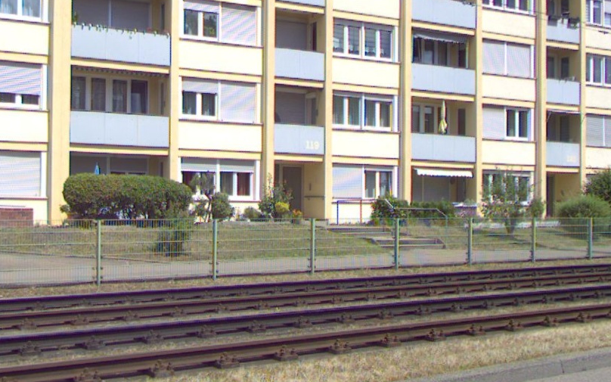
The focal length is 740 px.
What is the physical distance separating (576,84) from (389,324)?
97.4 ft

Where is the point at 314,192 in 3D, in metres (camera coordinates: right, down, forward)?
(0.26, 0.05, 28.15)

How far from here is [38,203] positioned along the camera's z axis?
72.0 ft

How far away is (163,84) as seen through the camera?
24488 mm

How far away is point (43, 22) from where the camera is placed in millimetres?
22086

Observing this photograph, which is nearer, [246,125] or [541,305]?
[541,305]

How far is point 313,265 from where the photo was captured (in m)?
16.3

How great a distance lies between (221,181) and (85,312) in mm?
16856

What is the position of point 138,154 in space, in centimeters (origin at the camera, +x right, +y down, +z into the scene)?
(-570, -120, 2486)

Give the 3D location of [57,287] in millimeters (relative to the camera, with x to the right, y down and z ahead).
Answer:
(-4129, 1556, 11981)

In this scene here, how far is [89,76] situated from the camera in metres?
24.1

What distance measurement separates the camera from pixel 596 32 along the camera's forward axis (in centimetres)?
3727

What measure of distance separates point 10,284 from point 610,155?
32.0 metres

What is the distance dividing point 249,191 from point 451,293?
1509 centimetres

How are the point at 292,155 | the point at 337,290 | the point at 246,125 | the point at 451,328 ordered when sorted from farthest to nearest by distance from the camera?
the point at 292,155, the point at 246,125, the point at 337,290, the point at 451,328

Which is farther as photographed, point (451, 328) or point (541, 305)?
point (541, 305)

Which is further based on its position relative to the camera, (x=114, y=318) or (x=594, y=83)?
(x=594, y=83)

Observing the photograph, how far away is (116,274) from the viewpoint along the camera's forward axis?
13.2 m

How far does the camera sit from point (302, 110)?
94.8 feet

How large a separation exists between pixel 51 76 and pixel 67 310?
563 inches

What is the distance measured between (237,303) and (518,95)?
2562 cm

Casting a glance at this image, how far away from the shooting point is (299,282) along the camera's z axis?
46.0 ft

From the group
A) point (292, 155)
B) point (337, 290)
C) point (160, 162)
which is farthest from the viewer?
point (292, 155)
